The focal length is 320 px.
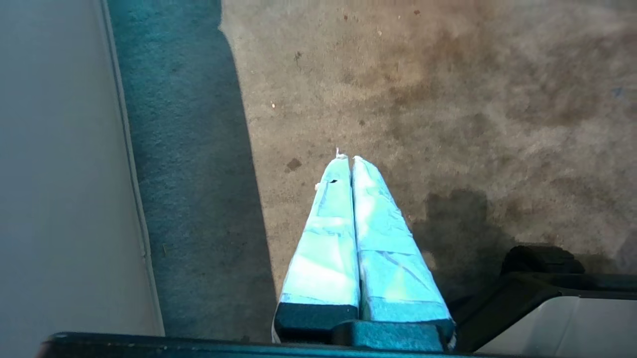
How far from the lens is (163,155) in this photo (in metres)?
0.571

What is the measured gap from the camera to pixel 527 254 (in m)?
0.501

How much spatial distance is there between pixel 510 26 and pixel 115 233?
67.5 cm

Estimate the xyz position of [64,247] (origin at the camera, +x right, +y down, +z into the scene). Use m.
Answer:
(-0.226, 0.056, 0.284)

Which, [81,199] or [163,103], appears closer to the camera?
[81,199]

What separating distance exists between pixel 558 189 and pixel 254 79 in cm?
56.8

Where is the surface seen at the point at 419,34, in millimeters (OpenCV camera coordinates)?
(175, -262, 556)

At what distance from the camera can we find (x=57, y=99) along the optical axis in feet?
1.003

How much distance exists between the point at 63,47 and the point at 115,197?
16.2cm

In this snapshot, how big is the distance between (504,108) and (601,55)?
0.185 metres

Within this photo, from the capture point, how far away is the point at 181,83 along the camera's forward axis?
56.7 cm

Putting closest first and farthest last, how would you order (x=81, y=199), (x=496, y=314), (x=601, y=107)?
1. (x=81, y=199)
2. (x=496, y=314)
3. (x=601, y=107)

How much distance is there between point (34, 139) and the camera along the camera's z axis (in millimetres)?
272

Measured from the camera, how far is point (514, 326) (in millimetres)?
322

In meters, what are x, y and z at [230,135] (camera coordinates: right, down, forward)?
(-0.156, -0.086, 0.569)

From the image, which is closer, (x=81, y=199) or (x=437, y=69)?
(x=81, y=199)

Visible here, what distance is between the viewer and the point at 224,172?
0.571 metres

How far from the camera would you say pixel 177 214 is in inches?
22.60

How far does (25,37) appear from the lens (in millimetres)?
282

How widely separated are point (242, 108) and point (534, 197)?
536 millimetres

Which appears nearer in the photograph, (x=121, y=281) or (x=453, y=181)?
(x=121, y=281)

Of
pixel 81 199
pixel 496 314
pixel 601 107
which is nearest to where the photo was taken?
pixel 81 199

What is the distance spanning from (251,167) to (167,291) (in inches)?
10.62
